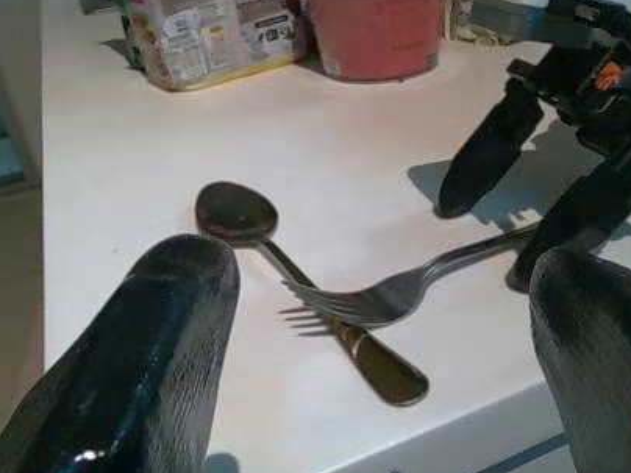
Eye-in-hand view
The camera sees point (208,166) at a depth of 41.9cm.
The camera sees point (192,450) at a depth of 8.0cm.
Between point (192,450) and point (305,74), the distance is 51.1cm.
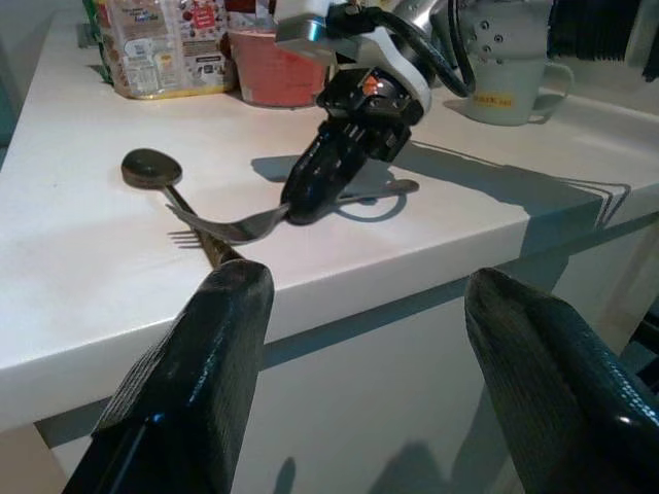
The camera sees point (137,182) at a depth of 29.9cm.
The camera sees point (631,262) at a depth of 44.8cm.
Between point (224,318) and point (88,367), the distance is 14.4cm.
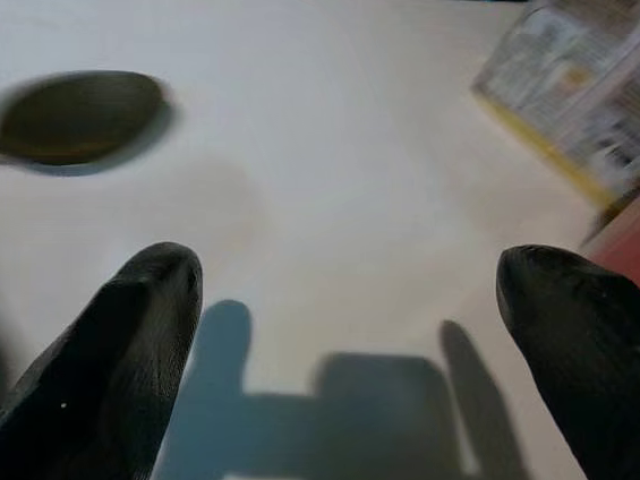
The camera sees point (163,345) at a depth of 7.8cm.
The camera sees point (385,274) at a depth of 17.9cm.
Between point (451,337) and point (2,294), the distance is 14.5cm.
